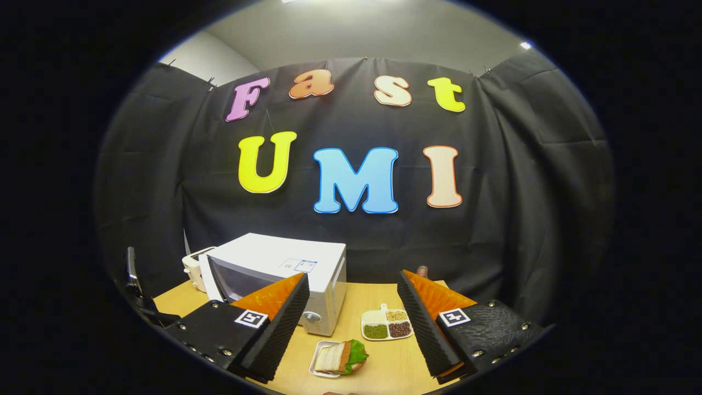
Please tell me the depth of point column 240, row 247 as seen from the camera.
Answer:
481 millimetres
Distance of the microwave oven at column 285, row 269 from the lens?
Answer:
386 millimetres
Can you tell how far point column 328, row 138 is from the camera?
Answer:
701 millimetres
